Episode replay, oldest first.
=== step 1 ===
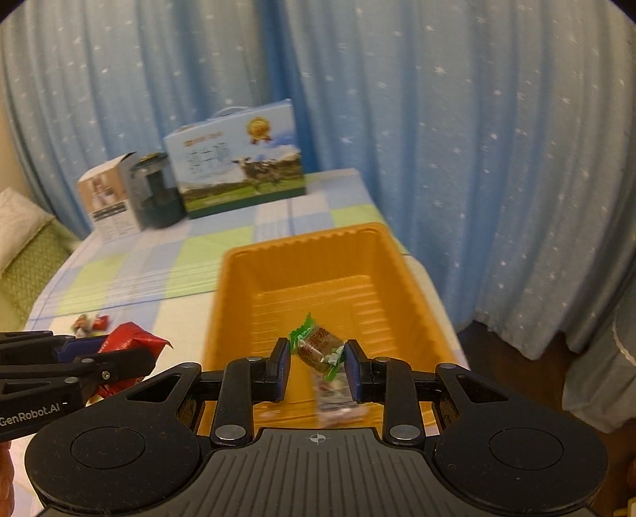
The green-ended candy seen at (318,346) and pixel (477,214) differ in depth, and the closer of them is the green-ended candy seen at (318,346).
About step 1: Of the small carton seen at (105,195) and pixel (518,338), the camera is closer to the small carton seen at (105,195).
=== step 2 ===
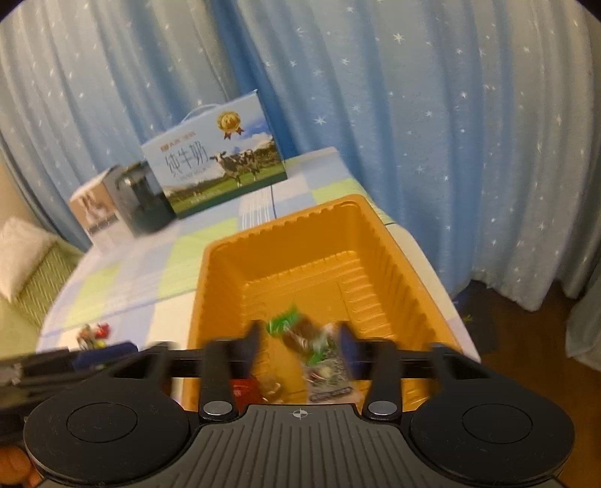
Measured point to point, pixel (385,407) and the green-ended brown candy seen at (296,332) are 3 in apart.
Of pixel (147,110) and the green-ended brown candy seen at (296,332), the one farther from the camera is pixel (147,110).
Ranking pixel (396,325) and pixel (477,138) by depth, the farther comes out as pixel (477,138).
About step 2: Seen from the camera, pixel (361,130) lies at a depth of 27 in.
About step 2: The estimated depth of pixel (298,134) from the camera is 28 in.
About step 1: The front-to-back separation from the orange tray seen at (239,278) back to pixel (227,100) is 10 in.
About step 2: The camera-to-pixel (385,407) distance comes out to 2 in.
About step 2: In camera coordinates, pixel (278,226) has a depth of 14 in.
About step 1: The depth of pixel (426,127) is 26 in.
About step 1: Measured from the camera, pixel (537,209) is 29 in away.
